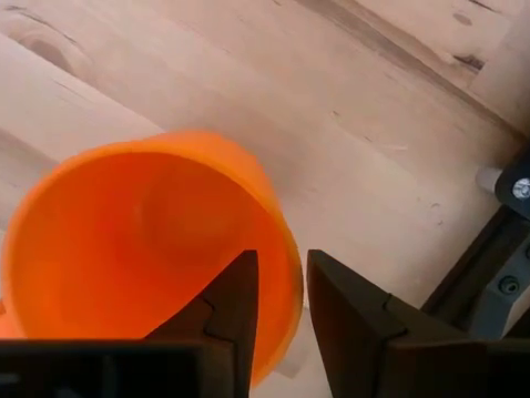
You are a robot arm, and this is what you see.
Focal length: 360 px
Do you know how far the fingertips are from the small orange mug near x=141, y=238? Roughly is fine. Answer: 0.09 meters
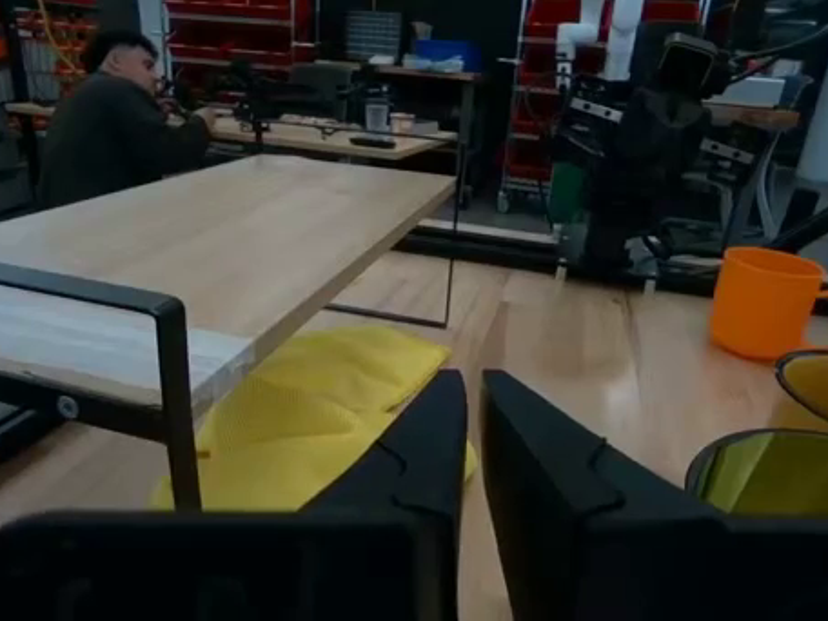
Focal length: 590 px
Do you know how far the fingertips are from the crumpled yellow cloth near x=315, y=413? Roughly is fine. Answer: 0.25 meters
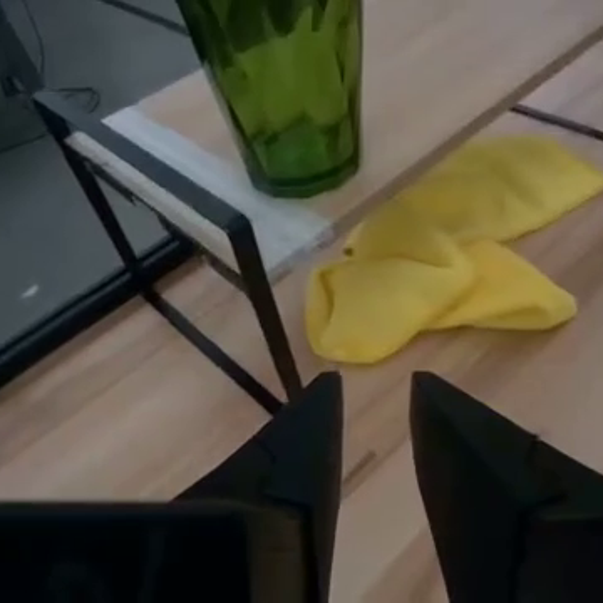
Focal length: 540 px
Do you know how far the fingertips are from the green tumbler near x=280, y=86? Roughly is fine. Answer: 0.17 meters
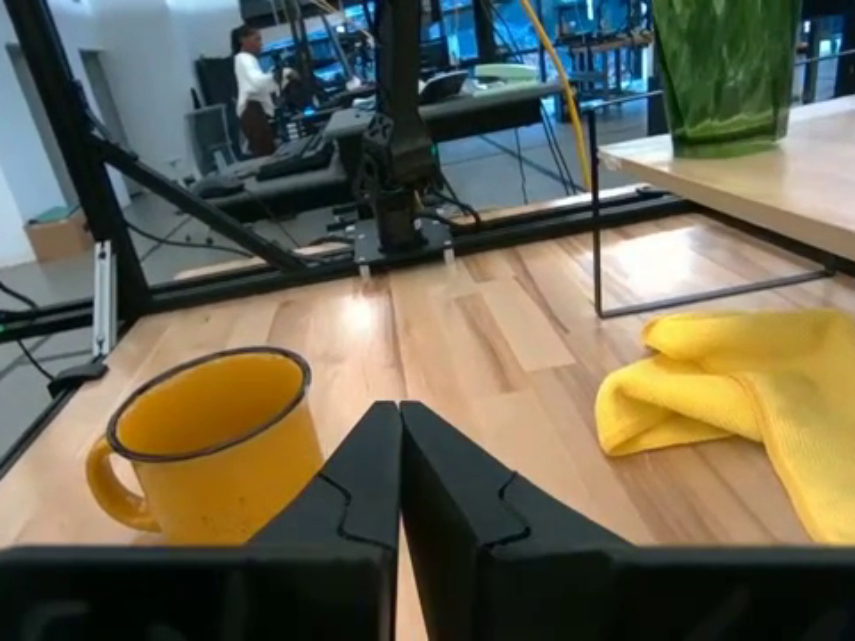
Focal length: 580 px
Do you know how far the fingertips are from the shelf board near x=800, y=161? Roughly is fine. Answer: 0.33 meters
